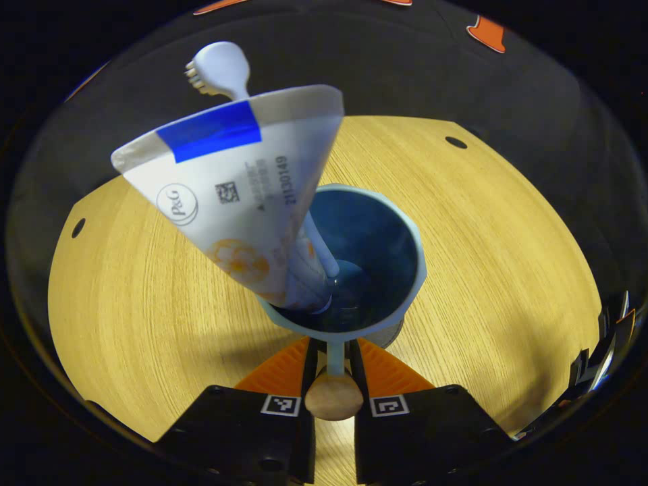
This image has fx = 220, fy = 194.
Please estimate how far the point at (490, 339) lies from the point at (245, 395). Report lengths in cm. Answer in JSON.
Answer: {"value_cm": 30}
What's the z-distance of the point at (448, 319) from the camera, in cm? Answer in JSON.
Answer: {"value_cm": 22}
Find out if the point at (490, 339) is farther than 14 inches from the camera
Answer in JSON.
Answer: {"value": false}
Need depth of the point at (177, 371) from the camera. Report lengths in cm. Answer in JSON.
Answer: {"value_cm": 18}
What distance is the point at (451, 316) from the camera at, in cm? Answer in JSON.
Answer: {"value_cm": 22}
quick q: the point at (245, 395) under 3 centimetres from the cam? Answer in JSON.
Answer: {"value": false}
